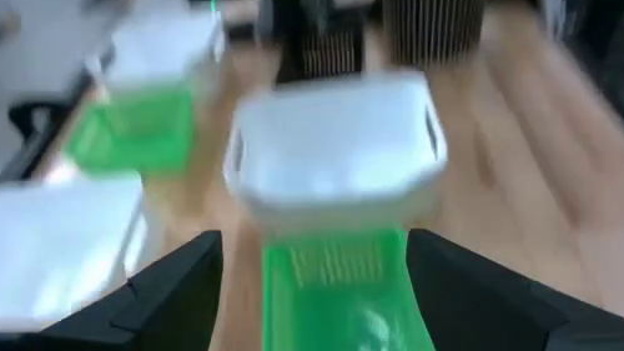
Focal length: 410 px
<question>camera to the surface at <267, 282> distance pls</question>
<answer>31.7 centimeters</answer>
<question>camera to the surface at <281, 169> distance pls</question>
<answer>47.6 centimeters</answer>
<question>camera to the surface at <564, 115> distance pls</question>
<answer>47.5 centimeters</answer>
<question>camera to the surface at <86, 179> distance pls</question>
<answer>41.3 centimeters</answer>
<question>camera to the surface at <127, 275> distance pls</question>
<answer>34.1 centimeters</answer>
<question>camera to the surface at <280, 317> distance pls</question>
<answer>32.0 centimeters</answer>
